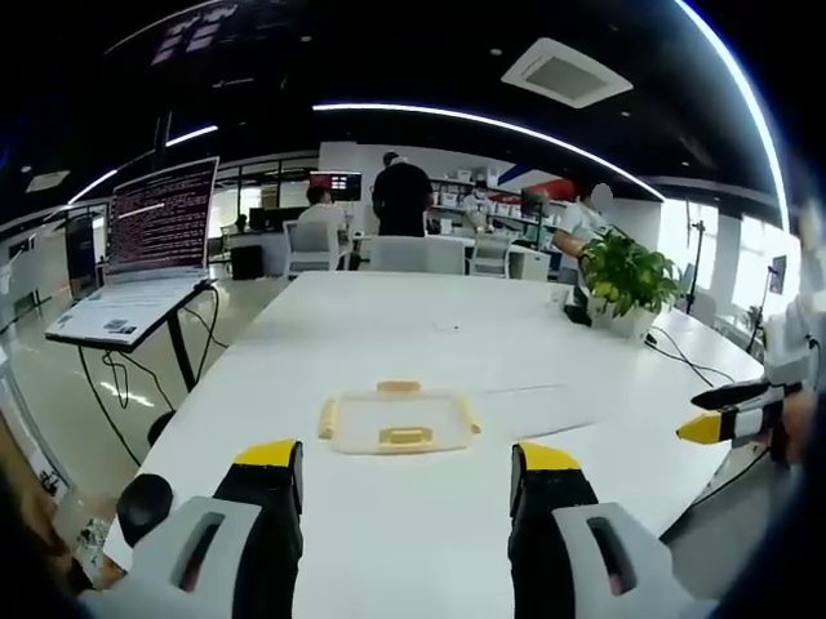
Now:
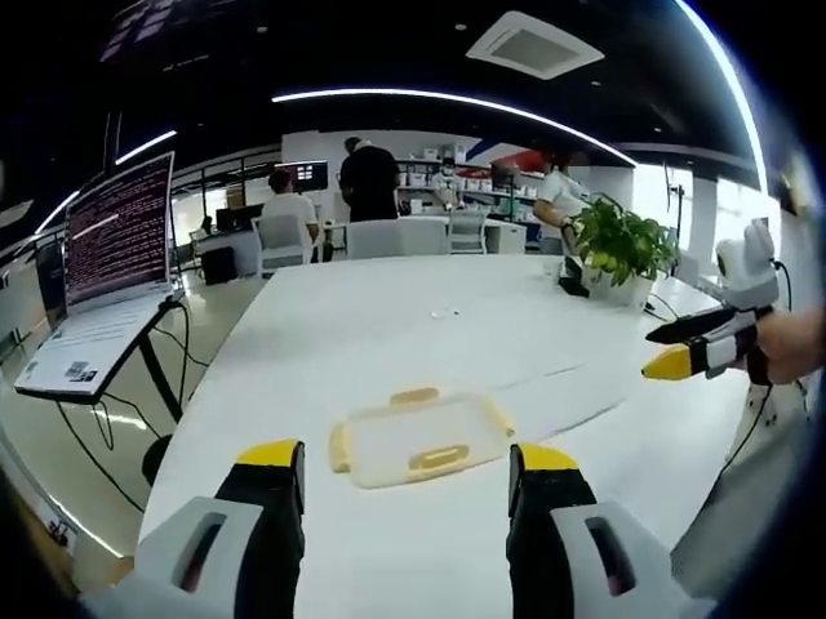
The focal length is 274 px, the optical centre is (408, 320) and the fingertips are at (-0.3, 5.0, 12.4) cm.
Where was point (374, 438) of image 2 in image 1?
[358, 416]
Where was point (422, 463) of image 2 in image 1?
[390, 438]
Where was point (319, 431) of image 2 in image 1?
[314, 408]
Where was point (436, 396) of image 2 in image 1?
[418, 390]
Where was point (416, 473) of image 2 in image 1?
[384, 447]
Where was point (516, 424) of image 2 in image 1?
[485, 423]
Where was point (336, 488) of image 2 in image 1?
[318, 449]
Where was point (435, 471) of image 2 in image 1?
[402, 448]
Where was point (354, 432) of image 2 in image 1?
[342, 409]
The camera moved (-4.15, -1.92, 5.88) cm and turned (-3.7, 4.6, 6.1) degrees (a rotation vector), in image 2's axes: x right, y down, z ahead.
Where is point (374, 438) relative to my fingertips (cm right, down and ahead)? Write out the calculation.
In image 1: (358, 416)
Lens distortion: too large to triangulate
Depth ≈ 28.8 cm
Right of the camera ≈ -3.8 cm
Down from the camera ≈ 13.5 cm
Offset = (right, down, depth) - fingertips = (-3.8, 13.5, 28.8) - (-0.3, 5.0, 12.4) = (-3.5, 8.5, 16.4) cm
If I closed now, would that point be between the fingertips? no
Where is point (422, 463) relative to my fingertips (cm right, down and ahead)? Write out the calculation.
In image 1: (390, 438)
Lens distortion: too large to triangulate
Depth ≈ 23.1 cm
Right of the camera ≈ 1.4 cm
Down from the camera ≈ 13.4 cm
Offset = (right, down, depth) - fingertips = (1.4, 13.4, 23.1) - (-0.3, 5.0, 12.4) = (1.7, 8.4, 10.7) cm
If I closed now, would that point be between the fingertips? no
